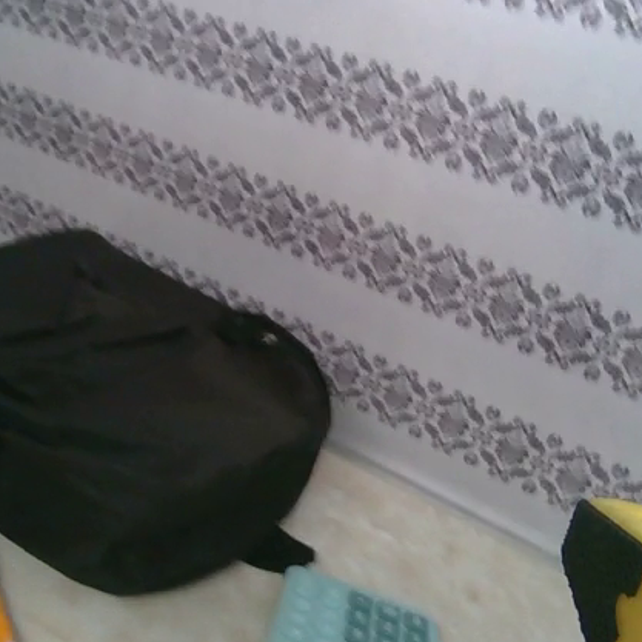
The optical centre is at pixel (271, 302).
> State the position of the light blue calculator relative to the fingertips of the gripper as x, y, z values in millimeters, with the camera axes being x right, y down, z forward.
(41, 193, 335)
